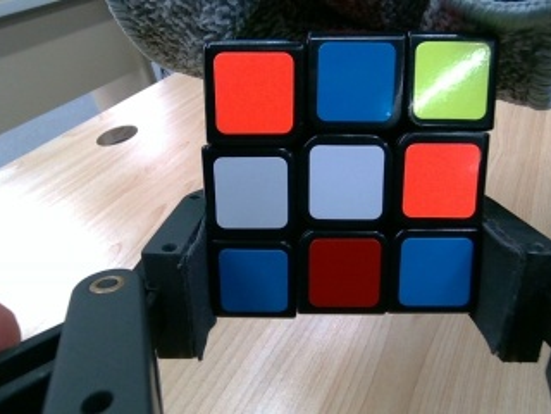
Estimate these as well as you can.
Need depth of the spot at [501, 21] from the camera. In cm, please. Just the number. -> 7.2
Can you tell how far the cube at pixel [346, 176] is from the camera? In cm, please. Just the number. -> 7.9
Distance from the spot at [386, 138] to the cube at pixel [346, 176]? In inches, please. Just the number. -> 0.5
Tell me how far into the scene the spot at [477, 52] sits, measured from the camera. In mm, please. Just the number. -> 72
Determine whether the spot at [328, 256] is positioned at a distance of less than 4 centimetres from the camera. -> No.
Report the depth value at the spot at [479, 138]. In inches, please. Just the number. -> 3.0
